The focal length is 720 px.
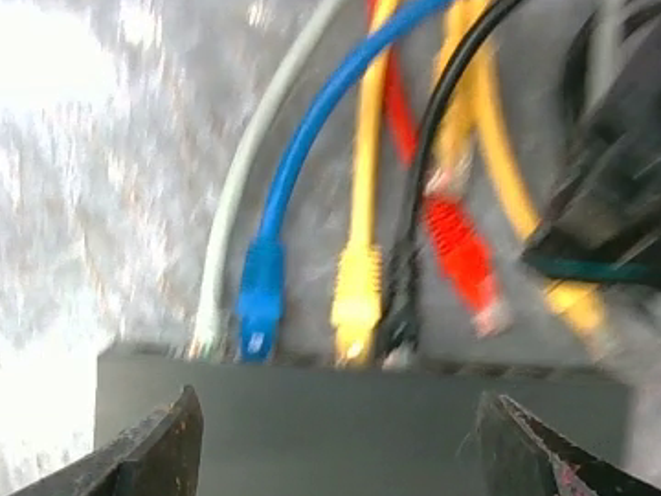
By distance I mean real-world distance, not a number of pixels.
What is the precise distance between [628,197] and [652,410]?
137 millimetres

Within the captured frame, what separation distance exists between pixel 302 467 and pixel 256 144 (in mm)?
94

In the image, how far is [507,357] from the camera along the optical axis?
23.3 cm

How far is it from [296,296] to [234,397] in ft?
0.132

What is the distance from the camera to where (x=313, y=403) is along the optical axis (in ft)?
0.662

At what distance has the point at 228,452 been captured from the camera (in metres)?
0.200

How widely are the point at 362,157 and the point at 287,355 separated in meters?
0.066

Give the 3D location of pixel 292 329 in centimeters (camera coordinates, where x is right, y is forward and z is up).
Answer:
(-1.2, 22.5, -2.6)

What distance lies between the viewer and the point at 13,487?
0.220 m

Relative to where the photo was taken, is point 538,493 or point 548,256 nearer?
point 538,493

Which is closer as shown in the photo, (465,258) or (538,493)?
(538,493)

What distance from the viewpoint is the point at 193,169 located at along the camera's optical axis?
22.0 centimetres

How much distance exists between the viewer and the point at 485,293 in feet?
0.752

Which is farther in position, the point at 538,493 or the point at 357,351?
the point at 357,351

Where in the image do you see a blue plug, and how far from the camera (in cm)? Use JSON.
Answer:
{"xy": [263, 281], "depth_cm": 20.7}

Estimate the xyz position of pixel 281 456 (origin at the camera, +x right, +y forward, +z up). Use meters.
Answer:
(-0.014, 0.202, -0.060)

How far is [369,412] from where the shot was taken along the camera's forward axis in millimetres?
204

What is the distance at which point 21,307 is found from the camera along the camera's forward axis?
21.7 cm
